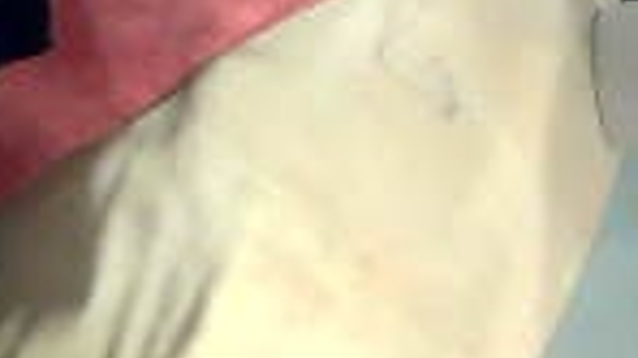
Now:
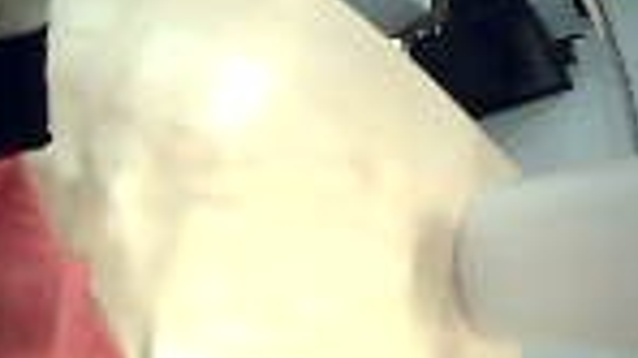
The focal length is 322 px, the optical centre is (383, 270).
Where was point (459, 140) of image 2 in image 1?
out of view
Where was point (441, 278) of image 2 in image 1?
[583, 14]
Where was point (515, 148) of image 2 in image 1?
hidden
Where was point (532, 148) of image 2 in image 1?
hidden
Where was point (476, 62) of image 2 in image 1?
hidden
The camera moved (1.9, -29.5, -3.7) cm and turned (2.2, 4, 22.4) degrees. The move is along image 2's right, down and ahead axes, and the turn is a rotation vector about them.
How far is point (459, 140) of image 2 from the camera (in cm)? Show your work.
Match in image 1: out of view, so can't triangulate
Depth by eye ≈ 31.4 cm
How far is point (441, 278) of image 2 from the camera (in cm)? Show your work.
Match in image 1: (583, 14)
Lens distortion: too large to triangulate
Depth by eye ≈ 28.2 cm
